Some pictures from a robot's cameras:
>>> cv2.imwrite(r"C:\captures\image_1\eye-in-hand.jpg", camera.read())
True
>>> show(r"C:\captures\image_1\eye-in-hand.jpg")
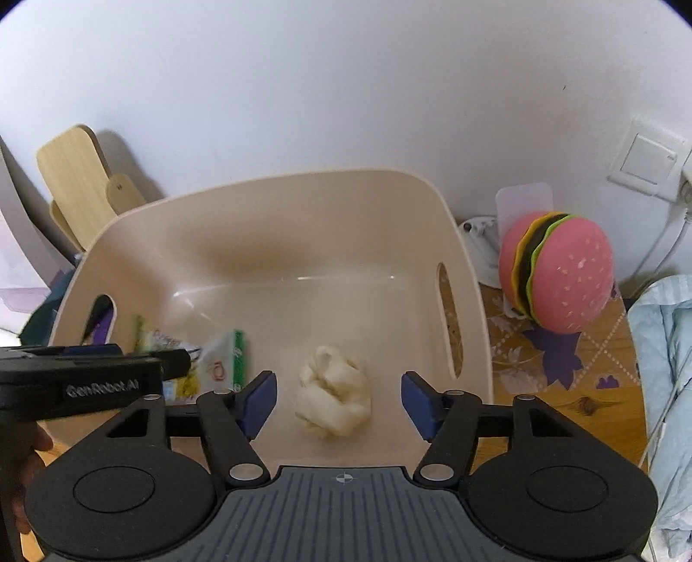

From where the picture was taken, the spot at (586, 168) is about 23.6 centimetres away.
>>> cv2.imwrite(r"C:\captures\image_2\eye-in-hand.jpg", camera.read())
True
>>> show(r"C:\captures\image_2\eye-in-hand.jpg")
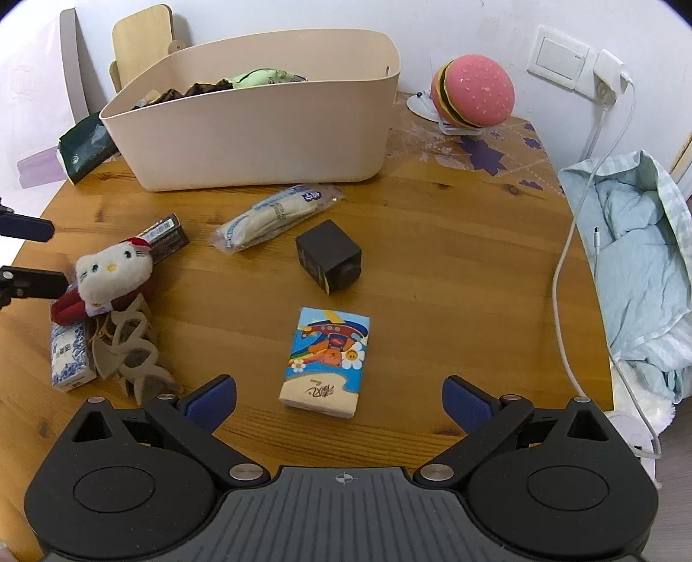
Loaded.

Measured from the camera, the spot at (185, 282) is 24.6 centimetres away.
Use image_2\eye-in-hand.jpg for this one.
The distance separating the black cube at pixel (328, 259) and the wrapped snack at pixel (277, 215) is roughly 6.9 centimetres.
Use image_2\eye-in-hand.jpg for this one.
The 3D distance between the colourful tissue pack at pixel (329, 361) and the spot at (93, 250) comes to 28.6 centimetres.
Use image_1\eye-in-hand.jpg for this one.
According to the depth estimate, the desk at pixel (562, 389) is 22.6 centimetres from the camera.
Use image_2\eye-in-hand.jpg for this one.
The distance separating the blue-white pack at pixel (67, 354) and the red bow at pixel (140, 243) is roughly 11.3 centimetres.
